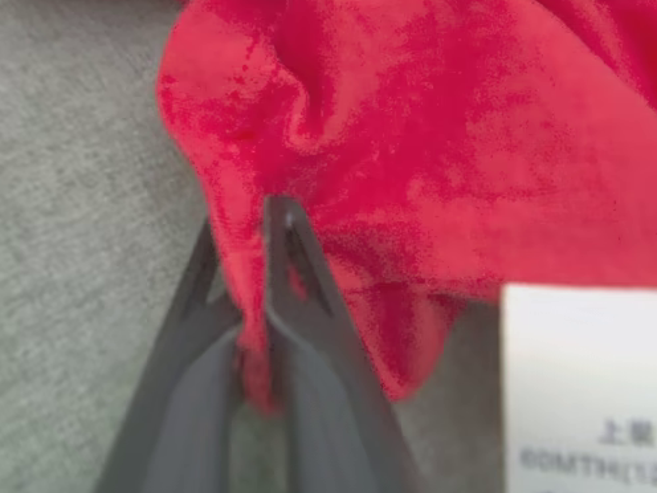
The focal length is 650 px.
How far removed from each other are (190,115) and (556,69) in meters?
0.054

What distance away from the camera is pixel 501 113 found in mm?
89

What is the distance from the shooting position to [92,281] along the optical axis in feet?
0.325

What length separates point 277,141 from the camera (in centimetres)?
9.8

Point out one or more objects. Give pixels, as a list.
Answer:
- white care label (633, 436)

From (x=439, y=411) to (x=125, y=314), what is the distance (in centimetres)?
4.9

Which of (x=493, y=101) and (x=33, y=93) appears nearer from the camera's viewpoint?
(x=493, y=101)

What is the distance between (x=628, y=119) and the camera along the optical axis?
0.087 m

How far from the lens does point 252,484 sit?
0.295 ft

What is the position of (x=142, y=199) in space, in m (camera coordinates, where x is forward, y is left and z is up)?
(0.106, 0.031, 0.008)

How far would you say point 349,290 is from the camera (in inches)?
3.66

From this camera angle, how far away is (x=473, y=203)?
88 millimetres

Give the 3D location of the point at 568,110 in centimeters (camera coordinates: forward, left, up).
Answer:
(8.6, -3.1, 1.8)

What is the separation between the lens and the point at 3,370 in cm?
9.2

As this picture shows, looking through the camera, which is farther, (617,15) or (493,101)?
(617,15)

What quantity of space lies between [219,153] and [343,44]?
0.025 m

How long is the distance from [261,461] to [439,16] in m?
0.067

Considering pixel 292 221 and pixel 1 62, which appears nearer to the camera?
pixel 292 221
